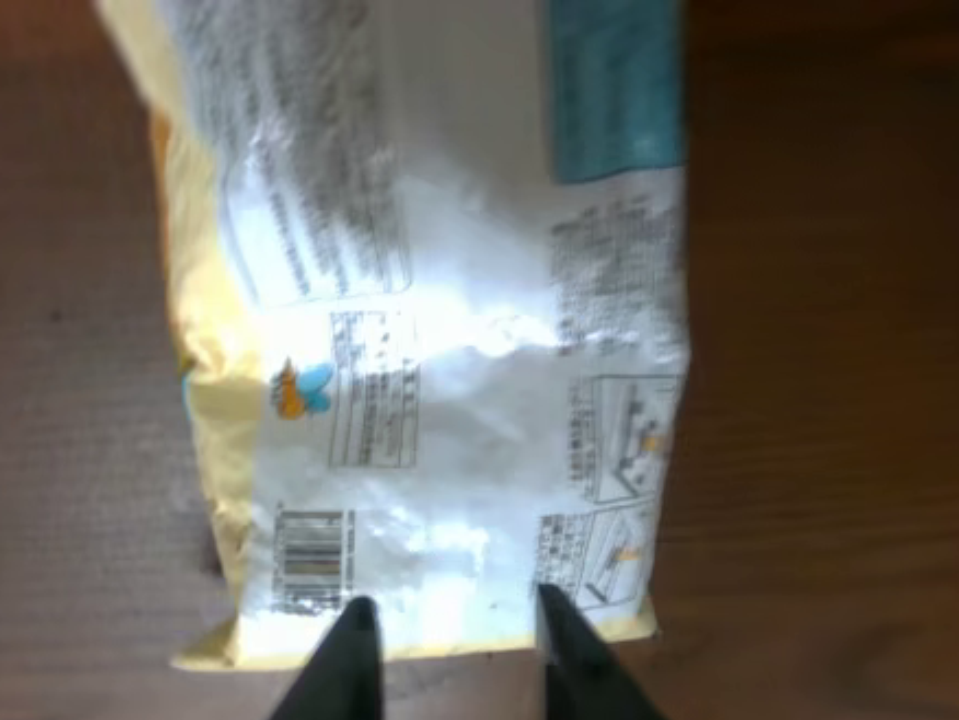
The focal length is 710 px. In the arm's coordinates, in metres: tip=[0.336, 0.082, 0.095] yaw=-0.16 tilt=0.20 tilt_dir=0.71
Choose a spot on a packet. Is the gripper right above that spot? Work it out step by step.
Packet: at (329, 318)
Where the gripper would land: (390, 410)
Gap right in the picture ≈ -0.015 m
Gap up in the picture ≈ 0.034 m
Picture right, in the arm's axes = (cos(yaw), sin(yaw)) = (cos(-0.16), sin(-0.16)) = (0.987, -0.159)
Picture up, in the arm's axes = (-sin(yaw), cos(yaw)) = (0.159, 0.987)
Move = gap right · picture right + gap up · picture up = -0.015 · (0.987, -0.159) + 0.034 · (0.159, 0.987) = (-0.009, 0.036) m
New position = tip + move = (0.336, 0.082) + (-0.009, 0.036) = (0.327, 0.118) m
Length of the move = √((-0.009)² + 0.036²) = 0.037 m
Lined up (within 0.02 m)? 0.037 ≥ 0.02, so no
